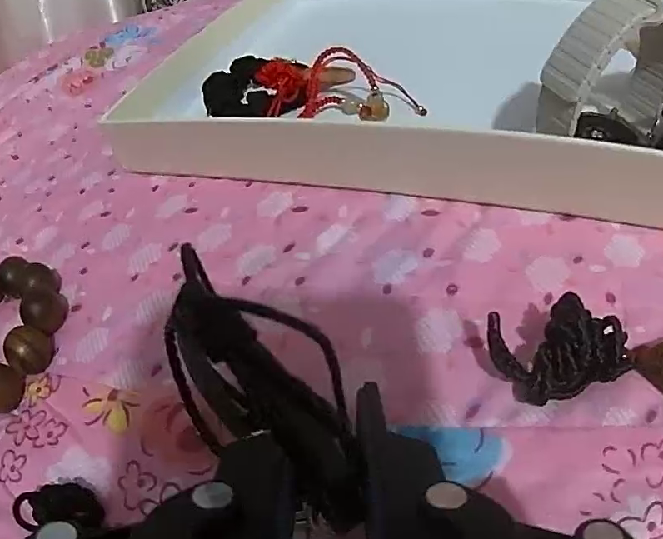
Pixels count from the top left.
[request] how far away is point (311, 296) from the camera in this shot
Tell me briefly.
[reply] Measured from the camera, point (311, 296) is 17.1 cm away.
[request] how far away is point (36, 92) from the camera in this shot
Tell me briefly.
[reply] Measured from the camera, point (36, 92) is 38.1 cm away.
[request] how far away is point (146, 460) from the camera in this shot
Tell me briefly.
[reply] Measured from the camera, point (146, 460) is 13.9 cm away.
[request] how far away is point (157, 422) from the camera in this shot
Tell me briefly.
[reply] Measured from the camera, point (157, 422) is 14.8 cm away.
[request] how far away is point (604, 291) from the camera in this shot
Tell me briefly.
[reply] Measured from the camera, point (604, 291) is 14.6 cm away.
[request] how far away is point (51, 407) from the camera in this shot
Tell me briefly.
[reply] Measured from the camera, point (51, 407) is 15.9 cm away.
[request] Could you work out the distance between point (126, 127) and point (604, 291)? Tell me briefly.
[reply] Between point (126, 127) and point (604, 291), the distance is 21.7 cm.
